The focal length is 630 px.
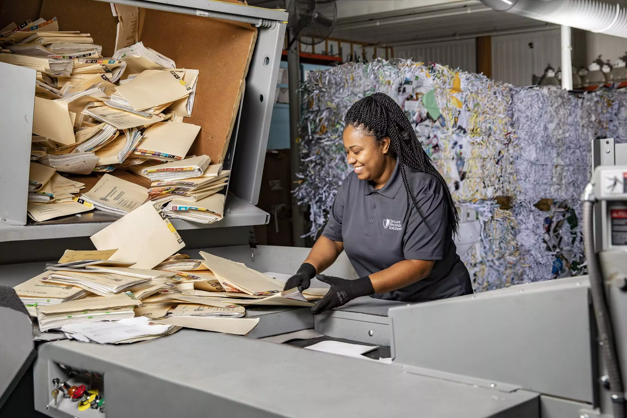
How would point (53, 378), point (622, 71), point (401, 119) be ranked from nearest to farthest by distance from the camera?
1. point (53, 378)
2. point (401, 119)
3. point (622, 71)

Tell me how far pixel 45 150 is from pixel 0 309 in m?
1.16

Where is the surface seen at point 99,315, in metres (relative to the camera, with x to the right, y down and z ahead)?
(-0.61, 0.31, 1.80)

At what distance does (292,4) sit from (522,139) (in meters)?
2.35

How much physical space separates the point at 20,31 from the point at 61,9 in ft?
1.10

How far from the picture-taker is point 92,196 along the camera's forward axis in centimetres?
271

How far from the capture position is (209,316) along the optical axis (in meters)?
1.87

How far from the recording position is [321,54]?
27.7 feet

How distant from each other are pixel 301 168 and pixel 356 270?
2315mm

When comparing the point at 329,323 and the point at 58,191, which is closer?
the point at 329,323

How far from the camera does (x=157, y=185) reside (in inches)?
111

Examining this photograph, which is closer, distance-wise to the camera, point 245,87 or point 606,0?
point 245,87

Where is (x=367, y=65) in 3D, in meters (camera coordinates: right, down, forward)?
(0.37, -1.00, 4.37)

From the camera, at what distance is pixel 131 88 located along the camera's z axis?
2.97 metres

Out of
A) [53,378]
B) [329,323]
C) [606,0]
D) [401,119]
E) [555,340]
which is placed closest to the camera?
[555,340]

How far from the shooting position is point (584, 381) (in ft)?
3.74

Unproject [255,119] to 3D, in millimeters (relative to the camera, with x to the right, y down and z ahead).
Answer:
(-280, -437, 3059)

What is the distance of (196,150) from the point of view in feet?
10.1

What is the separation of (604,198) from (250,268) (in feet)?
6.58

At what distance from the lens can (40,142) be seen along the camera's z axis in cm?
267

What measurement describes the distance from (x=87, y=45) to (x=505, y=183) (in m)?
3.69

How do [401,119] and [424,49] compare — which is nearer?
[401,119]

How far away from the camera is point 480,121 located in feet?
16.4
